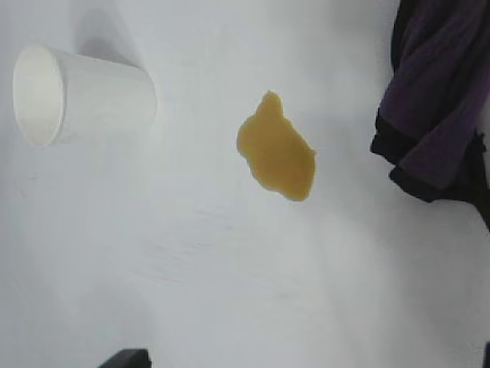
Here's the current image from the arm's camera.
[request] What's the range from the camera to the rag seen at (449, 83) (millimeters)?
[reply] It's 263 mm away.
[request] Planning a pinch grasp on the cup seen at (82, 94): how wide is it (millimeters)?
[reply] Probably around 57 mm.
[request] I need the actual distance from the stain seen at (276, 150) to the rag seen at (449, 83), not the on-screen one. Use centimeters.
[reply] Around 13.5 cm.
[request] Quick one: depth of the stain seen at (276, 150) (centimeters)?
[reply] 36.8 cm from the camera.
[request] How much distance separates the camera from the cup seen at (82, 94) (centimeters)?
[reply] It's about 38.9 cm away.
